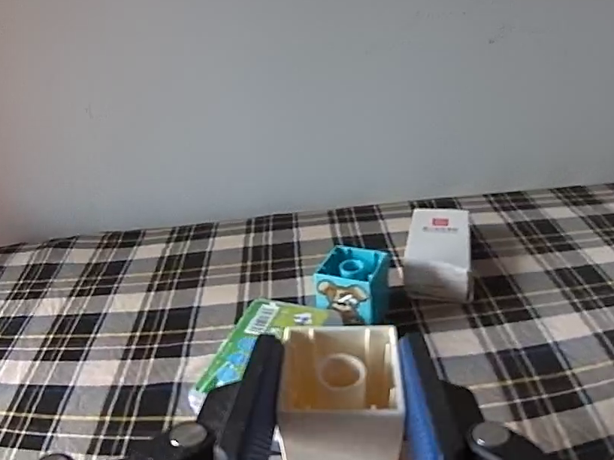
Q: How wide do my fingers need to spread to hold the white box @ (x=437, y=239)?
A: I'd estimate 4.1 cm.
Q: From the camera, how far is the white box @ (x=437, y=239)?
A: About 29.3 cm from the camera.
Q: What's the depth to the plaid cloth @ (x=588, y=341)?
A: The camera is 23.0 cm from the plaid cloth @ (x=588, y=341).
